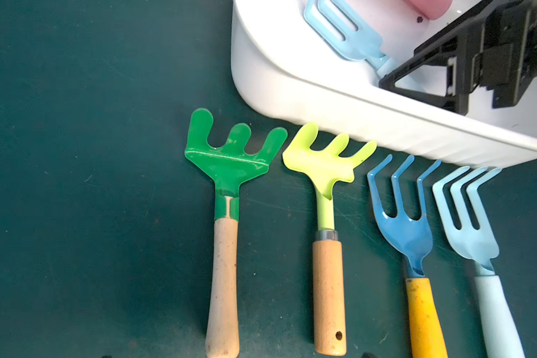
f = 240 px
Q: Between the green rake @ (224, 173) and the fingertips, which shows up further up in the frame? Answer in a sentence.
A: In the frame, the green rake @ (224, 173) appears further up.
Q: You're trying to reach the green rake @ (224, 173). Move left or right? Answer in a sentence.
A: For the green rake @ (224, 173), it's left.
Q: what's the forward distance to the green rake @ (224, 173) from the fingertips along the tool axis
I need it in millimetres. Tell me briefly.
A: 122 mm in the pointing direction.
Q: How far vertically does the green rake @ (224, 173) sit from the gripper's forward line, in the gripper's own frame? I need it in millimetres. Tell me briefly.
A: Should be 25 mm up.
